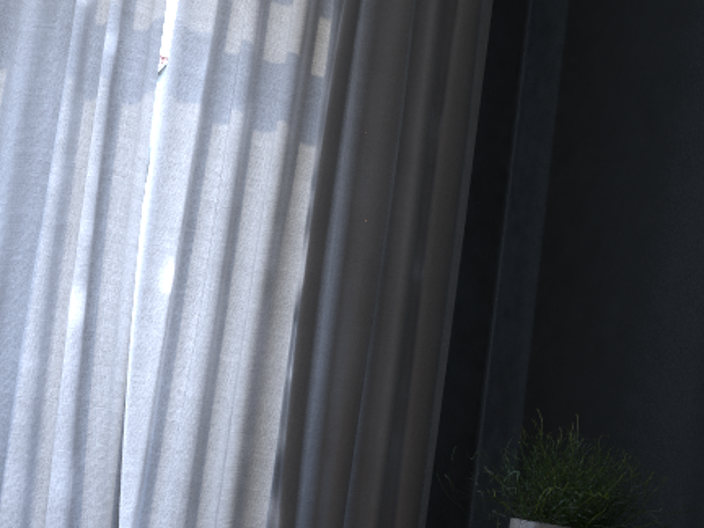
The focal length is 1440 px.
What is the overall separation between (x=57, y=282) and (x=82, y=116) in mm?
412

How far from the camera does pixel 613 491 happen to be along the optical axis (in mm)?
3379

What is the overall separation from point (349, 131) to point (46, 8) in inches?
35.4

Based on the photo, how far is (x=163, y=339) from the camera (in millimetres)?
3610

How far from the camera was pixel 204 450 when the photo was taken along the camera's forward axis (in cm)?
361

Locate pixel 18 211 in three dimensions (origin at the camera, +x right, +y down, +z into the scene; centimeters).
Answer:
(-80, -13, 340)

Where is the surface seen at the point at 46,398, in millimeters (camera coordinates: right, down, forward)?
(-719, 319, 3372)

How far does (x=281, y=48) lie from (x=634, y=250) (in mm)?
1044

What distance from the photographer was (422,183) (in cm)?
395

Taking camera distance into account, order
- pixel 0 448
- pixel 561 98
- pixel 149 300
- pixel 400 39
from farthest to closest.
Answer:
pixel 561 98 → pixel 400 39 → pixel 149 300 → pixel 0 448

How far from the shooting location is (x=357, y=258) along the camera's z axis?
3.87 m

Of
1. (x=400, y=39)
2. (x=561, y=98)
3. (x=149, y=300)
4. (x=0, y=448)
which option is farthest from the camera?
(x=561, y=98)

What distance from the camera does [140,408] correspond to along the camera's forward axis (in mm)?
3569

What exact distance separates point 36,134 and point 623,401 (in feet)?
5.26

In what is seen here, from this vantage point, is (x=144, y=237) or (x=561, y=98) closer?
(x=144, y=237)

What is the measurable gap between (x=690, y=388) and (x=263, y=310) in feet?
3.44

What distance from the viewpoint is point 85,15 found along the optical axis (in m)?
3.53

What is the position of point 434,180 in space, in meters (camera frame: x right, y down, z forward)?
(0.22, -0.23, 4.00)

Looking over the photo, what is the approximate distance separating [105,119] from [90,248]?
33 cm

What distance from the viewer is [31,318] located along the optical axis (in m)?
3.42

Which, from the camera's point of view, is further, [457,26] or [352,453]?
[457,26]

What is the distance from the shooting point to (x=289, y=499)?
12.2ft
